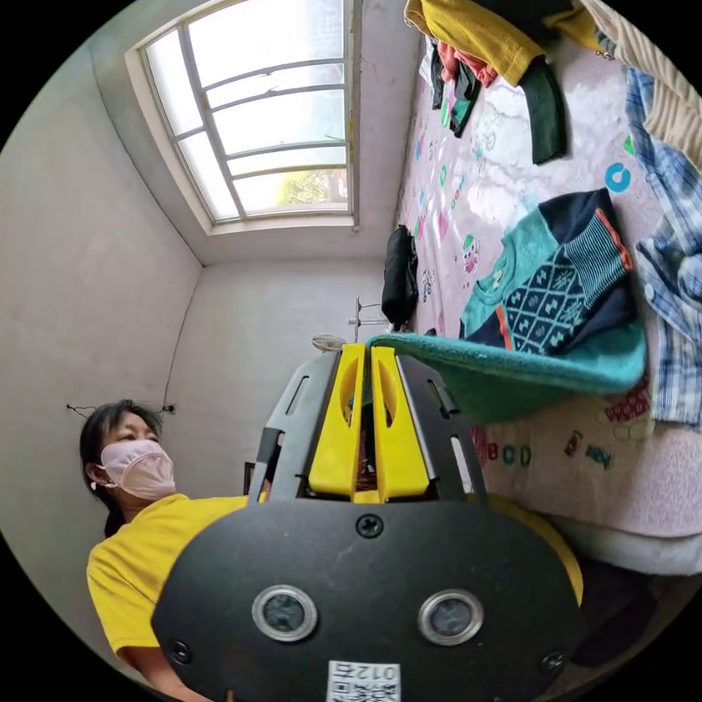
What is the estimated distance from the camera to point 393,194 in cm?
162.5

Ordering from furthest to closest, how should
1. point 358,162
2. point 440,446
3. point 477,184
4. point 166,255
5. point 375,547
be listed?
point 166,255 > point 358,162 > point 477,184 > point 440,446 > point 375,547

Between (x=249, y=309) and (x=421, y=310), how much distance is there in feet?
6.130

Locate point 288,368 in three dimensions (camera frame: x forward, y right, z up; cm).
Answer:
(204.6, -55.8, -15.6)

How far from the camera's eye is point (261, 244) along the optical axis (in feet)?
7.306

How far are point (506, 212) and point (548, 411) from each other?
1.184 ft

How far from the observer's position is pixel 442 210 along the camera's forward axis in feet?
2.237

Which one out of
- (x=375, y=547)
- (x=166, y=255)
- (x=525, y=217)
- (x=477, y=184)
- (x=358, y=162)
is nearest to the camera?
(x=375, y=547)

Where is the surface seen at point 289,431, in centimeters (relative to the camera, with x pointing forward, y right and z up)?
(7.4, -2.1, -2.7)

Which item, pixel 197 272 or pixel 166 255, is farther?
pixel 197 272

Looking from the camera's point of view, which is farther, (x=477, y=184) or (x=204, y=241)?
(x=204, y=241)

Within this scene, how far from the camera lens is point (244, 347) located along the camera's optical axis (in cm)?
213.3

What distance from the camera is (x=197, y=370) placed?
2.083 metres

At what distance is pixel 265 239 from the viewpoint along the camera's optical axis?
216.9 cm

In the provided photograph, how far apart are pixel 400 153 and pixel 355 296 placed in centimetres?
132.6

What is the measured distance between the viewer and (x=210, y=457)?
71.09 inches

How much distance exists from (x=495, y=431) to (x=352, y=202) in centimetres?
204.1

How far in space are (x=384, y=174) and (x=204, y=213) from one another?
184.1cm

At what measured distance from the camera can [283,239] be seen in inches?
85.86

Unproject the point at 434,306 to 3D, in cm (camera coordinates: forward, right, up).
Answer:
(80.9, 30.4, 16.1)

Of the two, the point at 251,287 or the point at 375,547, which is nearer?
the point at 375,547

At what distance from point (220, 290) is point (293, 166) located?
153.4 centimetres

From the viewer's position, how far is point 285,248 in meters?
2.288
